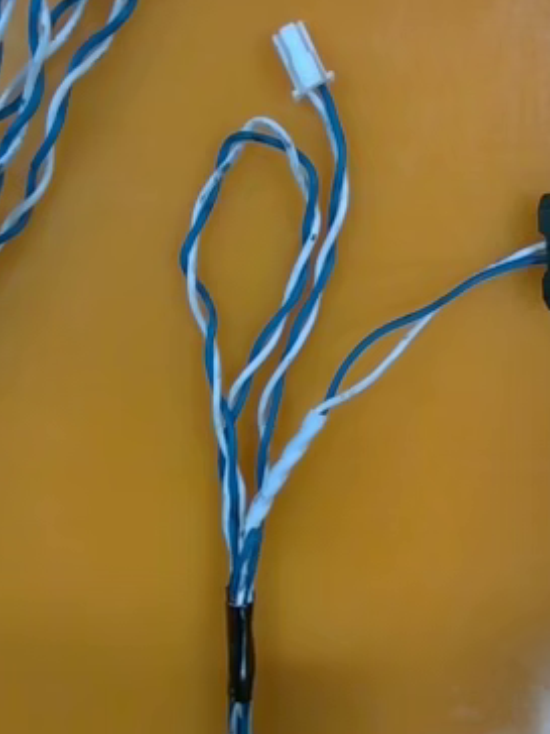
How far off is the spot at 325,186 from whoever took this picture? about 0.112 m
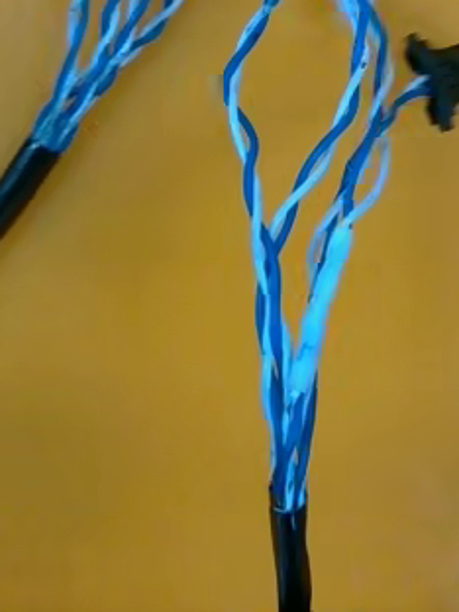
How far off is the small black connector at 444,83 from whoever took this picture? about 0.125 m
